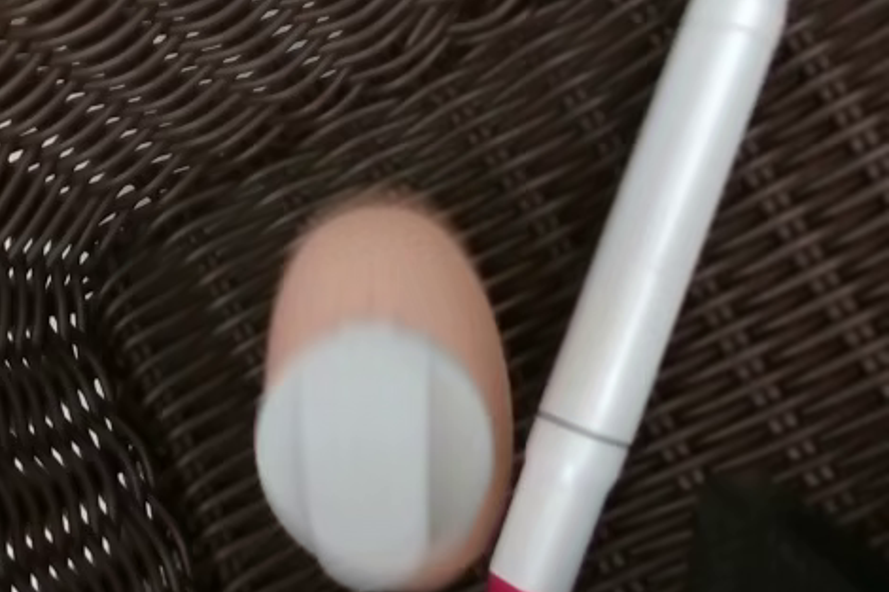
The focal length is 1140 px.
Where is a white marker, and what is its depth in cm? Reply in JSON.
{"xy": [661, 226], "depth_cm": 21.7}
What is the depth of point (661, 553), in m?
0.227
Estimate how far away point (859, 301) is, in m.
0.223
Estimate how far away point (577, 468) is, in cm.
21.5
